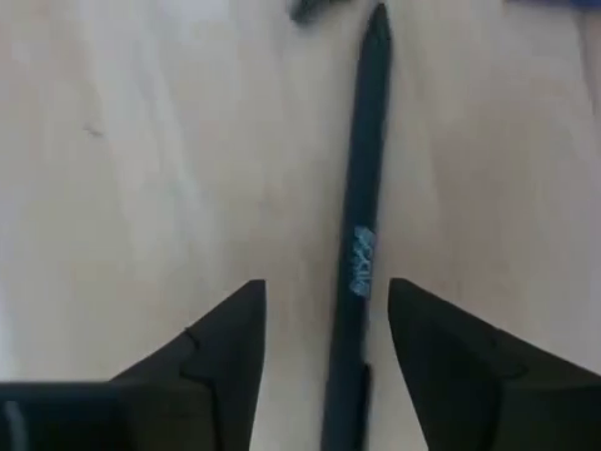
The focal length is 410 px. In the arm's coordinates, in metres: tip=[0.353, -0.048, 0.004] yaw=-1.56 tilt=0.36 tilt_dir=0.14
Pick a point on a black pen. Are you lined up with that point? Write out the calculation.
Black pen: at (356, 262)
Where the gripper would land: (328, 294)
Gap right in the picture ≈ 0.007 m
Gap up in the picture ≈ 0.009 m
Picture right, in the arm's axes = (cos(yaw), sin(yaw)) = (cos(-1.56), sin(-1.56)) = (0.011, -1.000)
Picture up, in the arm's axes = (-sin(yaw), cos(yaw)) = (1.000, 0.011)
Move = gap right × picture right + gap up × picture up = 0.007 × (0.011, -1.000) + 0.009 × (1.000, 0.011) = (0.009, -0.007) m
New position = tip + move = (0.353, -0.048) + (0.009, -0.007) = (0.362, -0.055) m
Length of the move = √(0.009² + (-0.007)²) = 0.011 m
Lined up (within 0.02 m)? 0.011 < 0.02, so yes
